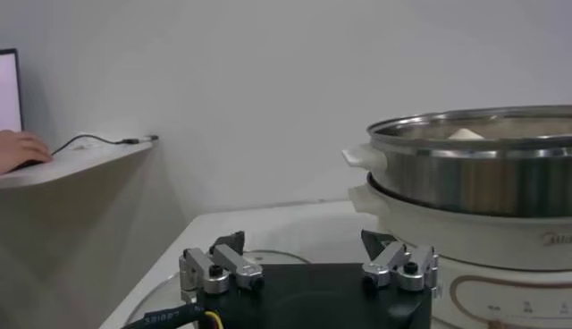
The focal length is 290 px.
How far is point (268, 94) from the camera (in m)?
0.714
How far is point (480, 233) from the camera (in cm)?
27.5
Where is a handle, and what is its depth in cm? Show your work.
Location: (364, 156)
Edges: (344, 157), (386, 157)
Size in pixels = 386 − 344 = 42 px
True size ≈ 5.3 cm
Depth = focal length × true size ÷ size in pixels = 290 × 5.3 ÷ 42 = 36.6 cm
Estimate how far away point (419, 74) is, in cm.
68.7
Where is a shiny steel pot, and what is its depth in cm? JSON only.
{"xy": [501, 175], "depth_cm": 25.4}
